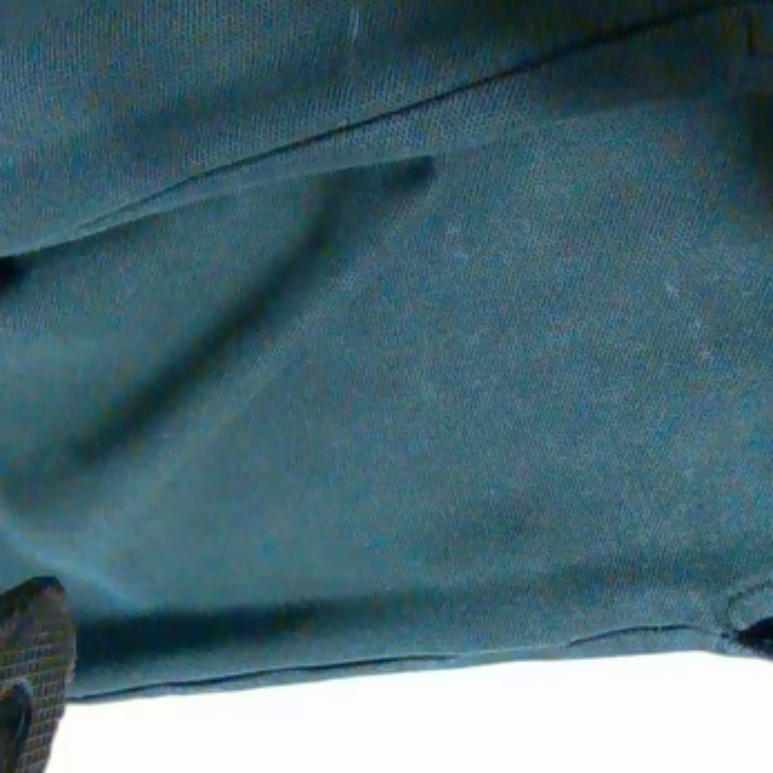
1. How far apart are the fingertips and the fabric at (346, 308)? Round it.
3 inches.
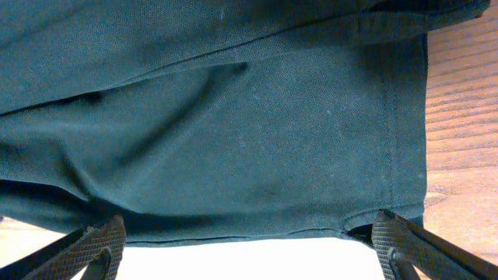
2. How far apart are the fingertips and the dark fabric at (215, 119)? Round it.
3 inches.
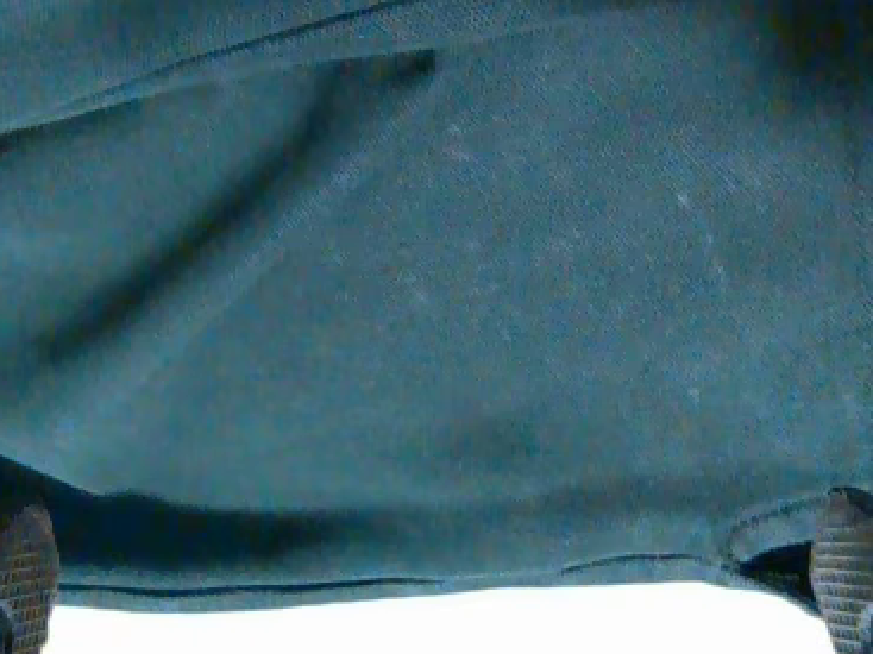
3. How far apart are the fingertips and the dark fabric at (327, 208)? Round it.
3 inches.
